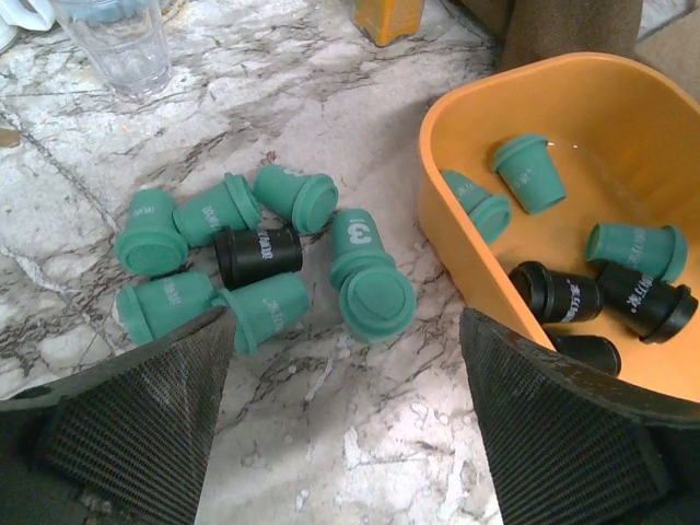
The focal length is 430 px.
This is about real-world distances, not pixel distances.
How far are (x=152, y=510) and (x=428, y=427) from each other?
0.502ft

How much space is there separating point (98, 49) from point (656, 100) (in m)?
0.337

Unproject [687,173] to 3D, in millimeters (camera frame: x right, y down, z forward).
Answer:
(194, -52, 244)

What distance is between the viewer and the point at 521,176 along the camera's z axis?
0.839ft

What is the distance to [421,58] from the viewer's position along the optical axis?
1.094 ft

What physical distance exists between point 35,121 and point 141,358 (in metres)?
0.278

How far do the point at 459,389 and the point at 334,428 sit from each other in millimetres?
69

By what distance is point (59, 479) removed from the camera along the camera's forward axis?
0.062m

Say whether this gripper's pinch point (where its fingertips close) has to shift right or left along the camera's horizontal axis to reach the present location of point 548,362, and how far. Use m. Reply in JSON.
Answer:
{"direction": "right", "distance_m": 0.050}

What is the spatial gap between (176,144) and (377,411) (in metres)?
0.213

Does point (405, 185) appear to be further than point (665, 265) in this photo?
Yes

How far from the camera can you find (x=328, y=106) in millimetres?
306

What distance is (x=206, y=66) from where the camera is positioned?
317 millimetres

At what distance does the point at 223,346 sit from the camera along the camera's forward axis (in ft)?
0.453

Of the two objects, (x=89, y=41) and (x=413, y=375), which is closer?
(x=413, y=375)

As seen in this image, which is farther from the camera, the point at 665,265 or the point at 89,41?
the point at 89,41

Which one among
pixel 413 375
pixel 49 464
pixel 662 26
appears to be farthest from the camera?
pixel 662 26

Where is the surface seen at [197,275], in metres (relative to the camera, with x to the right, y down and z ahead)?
(-0.078, 0.006, 0.219)

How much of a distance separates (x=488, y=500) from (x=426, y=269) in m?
0.123

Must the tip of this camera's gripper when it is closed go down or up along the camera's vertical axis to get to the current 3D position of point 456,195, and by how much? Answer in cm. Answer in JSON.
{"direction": "up", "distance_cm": 5.7}

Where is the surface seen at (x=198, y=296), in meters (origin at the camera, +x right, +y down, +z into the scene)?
(-0.076, 0.016, 0.214)

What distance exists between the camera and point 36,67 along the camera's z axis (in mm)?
308

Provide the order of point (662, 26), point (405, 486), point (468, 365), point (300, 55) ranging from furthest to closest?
point (662, 26) > point (300, 55) > point (405, 486) > point (468, 365)

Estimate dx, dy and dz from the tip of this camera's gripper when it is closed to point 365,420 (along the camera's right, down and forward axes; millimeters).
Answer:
(14, 61, 66)

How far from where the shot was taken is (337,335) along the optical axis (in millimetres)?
234

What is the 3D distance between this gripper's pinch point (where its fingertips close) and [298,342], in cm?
8.7

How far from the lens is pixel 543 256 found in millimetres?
258
